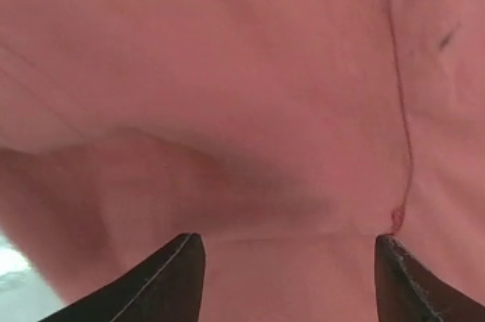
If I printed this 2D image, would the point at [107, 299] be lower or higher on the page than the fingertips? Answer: lower
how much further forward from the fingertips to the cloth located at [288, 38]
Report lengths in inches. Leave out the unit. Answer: 3.2
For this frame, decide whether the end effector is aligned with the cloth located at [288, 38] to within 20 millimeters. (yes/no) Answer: yes
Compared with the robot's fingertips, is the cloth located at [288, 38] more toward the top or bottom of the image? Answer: top
